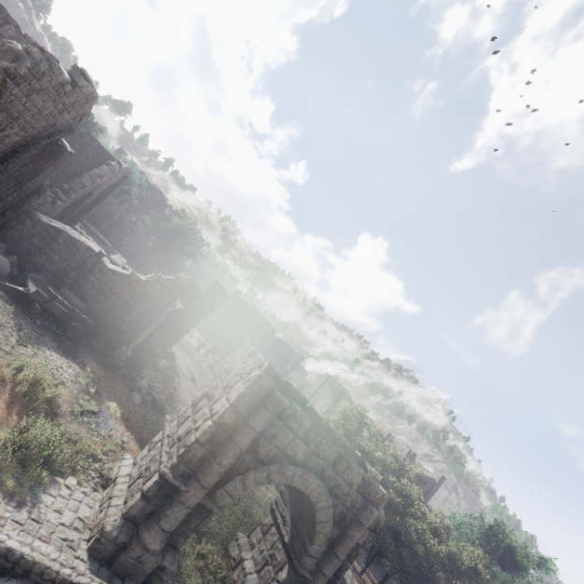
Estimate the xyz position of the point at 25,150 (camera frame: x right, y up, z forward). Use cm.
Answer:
(-962, 511, 1076)

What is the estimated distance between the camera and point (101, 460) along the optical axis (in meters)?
9.52

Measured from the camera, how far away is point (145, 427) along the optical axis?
13.2 meters

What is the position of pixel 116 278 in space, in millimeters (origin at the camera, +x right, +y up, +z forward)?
(-9529, 721, 16134)

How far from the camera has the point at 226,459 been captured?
8068 millimetres

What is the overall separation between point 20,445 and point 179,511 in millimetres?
4471

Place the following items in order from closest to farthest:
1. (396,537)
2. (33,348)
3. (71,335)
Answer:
(33,348) → (71,335) → (396,537)

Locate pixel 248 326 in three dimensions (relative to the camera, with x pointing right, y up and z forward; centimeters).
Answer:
(-900, -724, 6135)

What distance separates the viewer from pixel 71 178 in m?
22.4

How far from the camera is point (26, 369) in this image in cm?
963

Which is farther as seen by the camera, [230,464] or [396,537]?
[396,537]

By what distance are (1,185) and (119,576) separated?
15.3m

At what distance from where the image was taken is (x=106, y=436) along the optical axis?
34.6 ft

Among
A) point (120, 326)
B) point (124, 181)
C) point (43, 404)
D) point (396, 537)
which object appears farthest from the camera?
point (396, 537)

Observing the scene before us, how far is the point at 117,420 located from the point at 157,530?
5.57m

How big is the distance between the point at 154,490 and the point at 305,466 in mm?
4306

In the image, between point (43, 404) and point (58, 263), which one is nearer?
point (43, 404)

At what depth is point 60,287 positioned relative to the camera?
15197 mm

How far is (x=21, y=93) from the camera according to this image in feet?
28.2

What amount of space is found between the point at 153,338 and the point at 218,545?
10.5 meters

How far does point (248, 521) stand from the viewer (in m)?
14.8

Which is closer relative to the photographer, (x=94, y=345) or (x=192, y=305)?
(x=94, y=345)

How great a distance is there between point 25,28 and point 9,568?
371 feet
